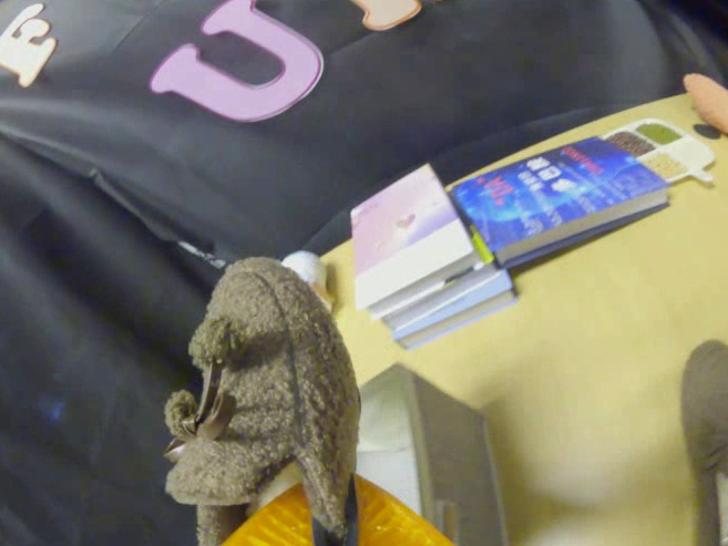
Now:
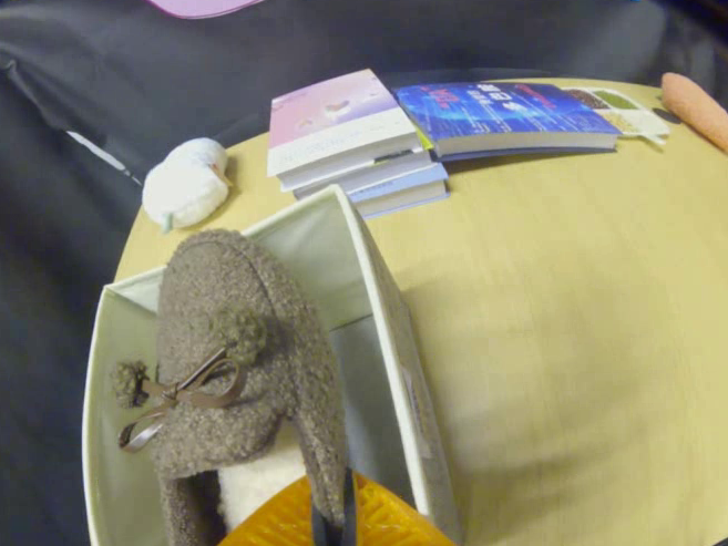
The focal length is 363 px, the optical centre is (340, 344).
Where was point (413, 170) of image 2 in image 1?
[481, 282]
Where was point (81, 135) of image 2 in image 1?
[192, 246]
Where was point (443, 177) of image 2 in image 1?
[509, 285]
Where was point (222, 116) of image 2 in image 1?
[312, 222]
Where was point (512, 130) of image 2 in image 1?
[562, 220]
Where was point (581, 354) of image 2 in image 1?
[633, 445]
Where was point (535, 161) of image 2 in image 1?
[592, 242]
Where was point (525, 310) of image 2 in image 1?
[586, 408]
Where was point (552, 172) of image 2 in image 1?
[608, 252]
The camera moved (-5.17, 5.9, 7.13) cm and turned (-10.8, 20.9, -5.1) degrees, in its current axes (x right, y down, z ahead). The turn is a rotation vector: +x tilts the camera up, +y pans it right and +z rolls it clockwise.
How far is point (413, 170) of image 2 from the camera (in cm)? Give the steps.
Same point in image 1: (481, 282)
Lens distortion: too large to triangulate
Estimated depth ≈ 33.5 cm
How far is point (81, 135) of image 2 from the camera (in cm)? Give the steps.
Same point in image 1: (192, 246)
Lens distortion: too large to triangulate
Estimated depth ≈ 53.3 cm
